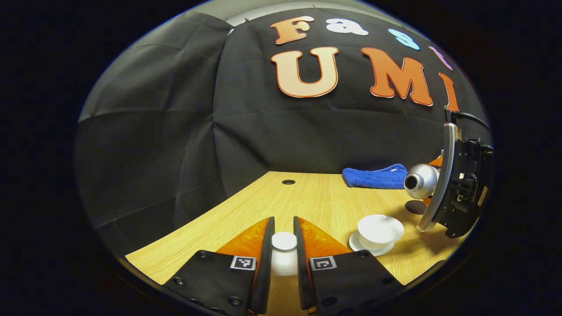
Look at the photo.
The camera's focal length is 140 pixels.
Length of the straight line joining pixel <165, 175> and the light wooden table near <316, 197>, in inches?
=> 21.1 in
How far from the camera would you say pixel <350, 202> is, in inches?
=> 14.2 in
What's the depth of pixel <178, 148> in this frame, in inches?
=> 17.2 in
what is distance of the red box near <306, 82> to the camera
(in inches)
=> Not in view
